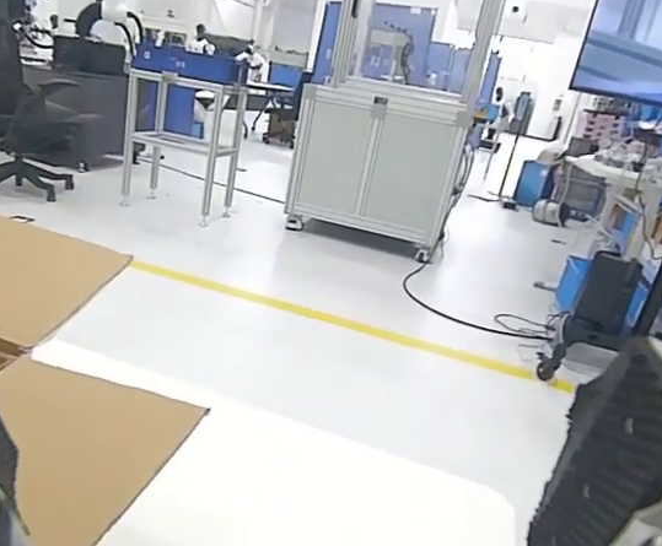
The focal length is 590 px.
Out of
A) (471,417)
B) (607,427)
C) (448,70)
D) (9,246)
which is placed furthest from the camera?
(448,70)

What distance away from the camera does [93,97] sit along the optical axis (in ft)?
13.15

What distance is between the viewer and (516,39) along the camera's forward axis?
605.8cm

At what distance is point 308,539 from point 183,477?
118 millimetres

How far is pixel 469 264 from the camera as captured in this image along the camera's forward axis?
374.1cm

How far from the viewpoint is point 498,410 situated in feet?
6.54

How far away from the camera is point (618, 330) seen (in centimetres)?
244.9

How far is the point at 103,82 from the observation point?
13.234ft

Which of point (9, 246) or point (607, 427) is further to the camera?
point (9, 246)

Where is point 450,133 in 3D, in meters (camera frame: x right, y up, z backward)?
(0.624, 0.771, -3.446)

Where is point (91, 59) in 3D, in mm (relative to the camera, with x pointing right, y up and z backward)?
(-1760, 1518, -4214)

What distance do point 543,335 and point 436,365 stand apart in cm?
78.2

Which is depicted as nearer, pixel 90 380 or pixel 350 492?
pixel 90 380

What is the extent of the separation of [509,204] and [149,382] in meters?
5.82

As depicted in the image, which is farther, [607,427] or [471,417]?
[471,417]

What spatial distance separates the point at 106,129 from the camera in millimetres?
4193

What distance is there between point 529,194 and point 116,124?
12.822ft

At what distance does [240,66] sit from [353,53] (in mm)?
687

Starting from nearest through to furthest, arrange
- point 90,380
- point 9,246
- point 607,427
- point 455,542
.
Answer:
point 607,427, point 90,380, point 9,246, point 455,542

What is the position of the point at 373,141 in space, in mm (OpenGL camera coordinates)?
(200, 748, -3544)

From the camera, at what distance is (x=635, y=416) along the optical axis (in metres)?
0.09

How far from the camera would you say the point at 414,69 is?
372.0 cm

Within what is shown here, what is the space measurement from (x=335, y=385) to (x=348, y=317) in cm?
61.8
